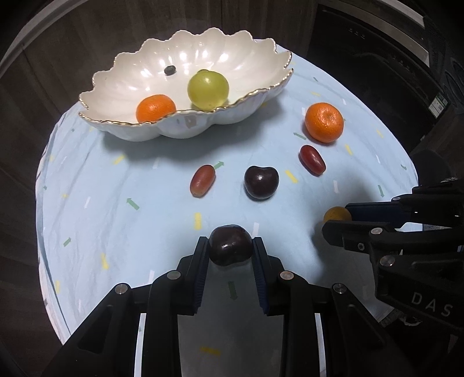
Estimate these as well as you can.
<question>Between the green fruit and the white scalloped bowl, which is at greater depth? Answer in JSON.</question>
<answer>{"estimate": "white scalloped bowl"}</answer>
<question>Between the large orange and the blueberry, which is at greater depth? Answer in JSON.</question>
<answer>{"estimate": "blueberry"}</answer>
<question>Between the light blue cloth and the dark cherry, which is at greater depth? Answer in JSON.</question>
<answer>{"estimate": "light blue cloth"}</answer>
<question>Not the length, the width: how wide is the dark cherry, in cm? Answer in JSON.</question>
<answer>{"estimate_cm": 2.8}</answer>
